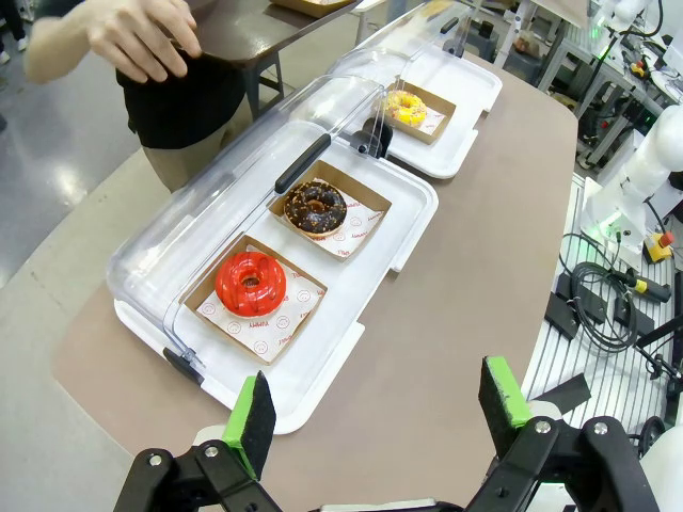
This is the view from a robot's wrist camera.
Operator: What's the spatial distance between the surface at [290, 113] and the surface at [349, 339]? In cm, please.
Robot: The distance is about 29.8cm.
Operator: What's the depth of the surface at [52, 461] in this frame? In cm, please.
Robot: About 100.7cm from the camera.
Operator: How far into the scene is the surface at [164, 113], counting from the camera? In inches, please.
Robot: Somewhere near 27.3in.
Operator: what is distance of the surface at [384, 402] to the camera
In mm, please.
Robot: 472mm from the camera.
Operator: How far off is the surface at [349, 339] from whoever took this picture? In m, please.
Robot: The camera is 0.479m from the surface at [349, 339].
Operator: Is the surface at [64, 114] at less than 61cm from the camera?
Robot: no
